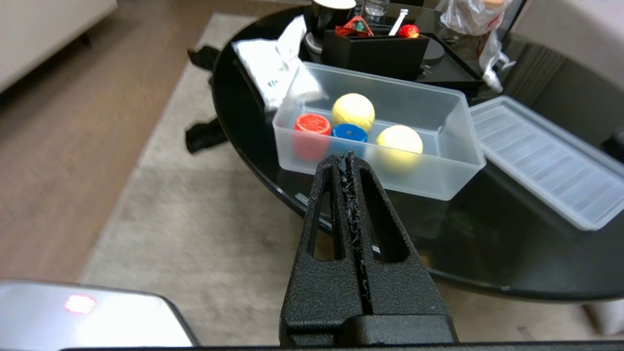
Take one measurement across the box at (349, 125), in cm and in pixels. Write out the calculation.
True size: about 25.3 cm
Edge pixels: (277, 112), (481, 151)
Size in pixels = sqrt((481 - 277)^2 + (151 - 112)^2) = 208 px
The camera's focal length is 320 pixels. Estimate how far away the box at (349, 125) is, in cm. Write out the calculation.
Depth = focal length * true size / size in pixels = 320 * 25.3 / 208 = 38.9 cm
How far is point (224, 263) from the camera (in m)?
0.766
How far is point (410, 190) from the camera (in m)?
0.412
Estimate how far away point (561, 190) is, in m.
0.458
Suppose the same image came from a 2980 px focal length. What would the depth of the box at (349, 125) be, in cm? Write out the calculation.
Depth = focal length * true size / size in pixels = 2980 * 25.3 / 208 = 362.5 cm
